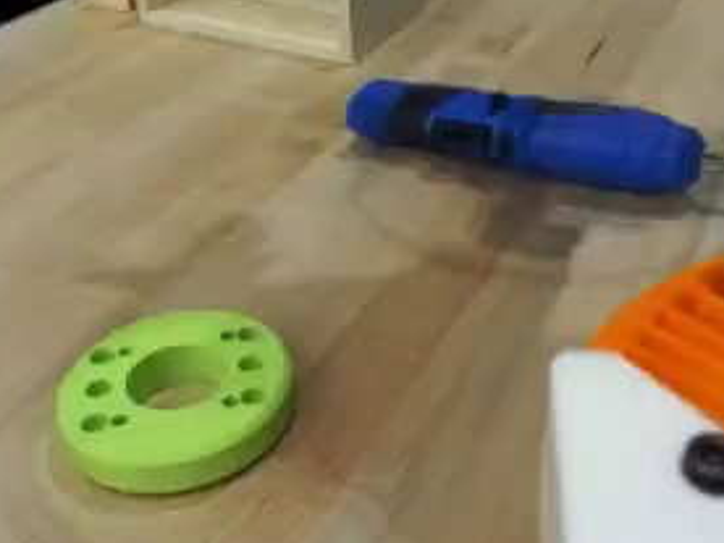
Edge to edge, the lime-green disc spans 8.7 cm.
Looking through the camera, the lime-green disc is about 34.5 cm away.
